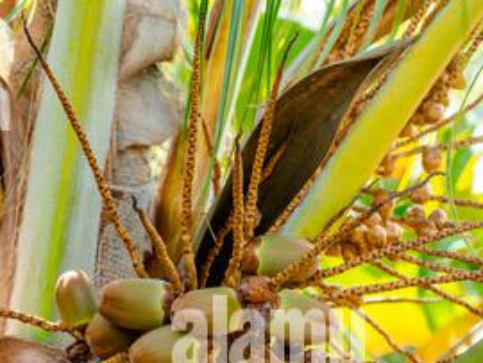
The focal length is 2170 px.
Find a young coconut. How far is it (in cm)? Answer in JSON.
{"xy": [136, 303], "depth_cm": 265.7}
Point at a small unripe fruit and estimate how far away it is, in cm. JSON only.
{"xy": [278, 256], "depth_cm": 269.0}
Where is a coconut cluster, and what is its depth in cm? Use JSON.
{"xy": [188, 335], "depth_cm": 263.7}
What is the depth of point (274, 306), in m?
2.66
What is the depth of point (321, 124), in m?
2.90
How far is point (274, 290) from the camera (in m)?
2.65
